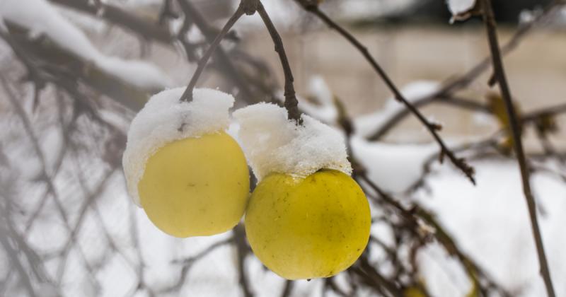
The scene depth at the white snow patch located at x=289, y=143 is 0.44 m.
The depth of the apple with snow cap located at x=301, y=195 is 0.41 m.
The image puts the frozen apple located at x=186, y=164 at a depth of 0.41 m.
Point x=209, y=206 has a depth from the camera of 0.41 m.
Seen from the camera, point x=209, y=206 lies at a depth of 0.41 m.
The distance from the white snow patch located at x=289, y=143 to the apple with snow cap located at x=301, y=195 is 0.04 m.
